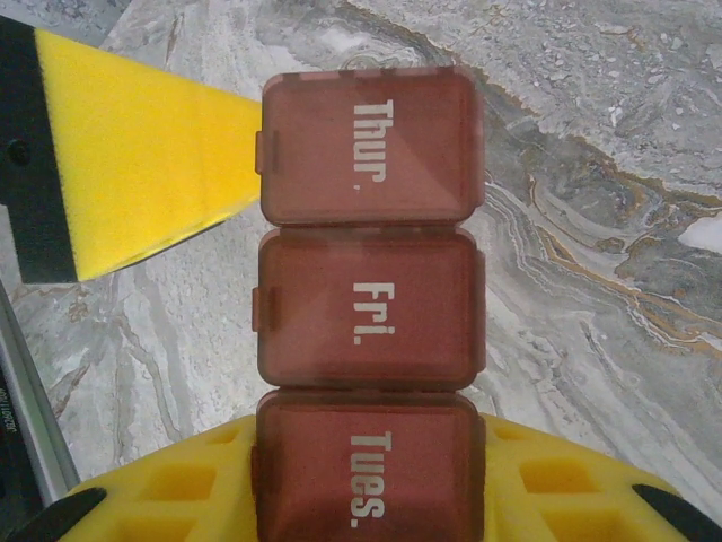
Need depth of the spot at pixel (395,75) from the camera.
7.7 cm.
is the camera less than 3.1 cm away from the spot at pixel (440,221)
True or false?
False.
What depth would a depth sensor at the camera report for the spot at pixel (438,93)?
7.6 cm.
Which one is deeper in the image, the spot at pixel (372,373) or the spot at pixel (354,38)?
The spot at pixel (354,38).
